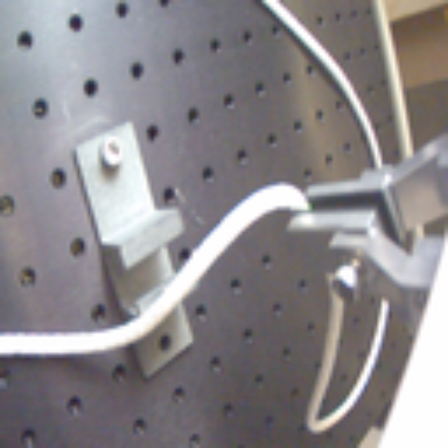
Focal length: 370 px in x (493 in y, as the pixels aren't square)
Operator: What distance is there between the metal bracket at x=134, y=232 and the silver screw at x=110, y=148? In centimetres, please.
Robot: 3.3 centimetres
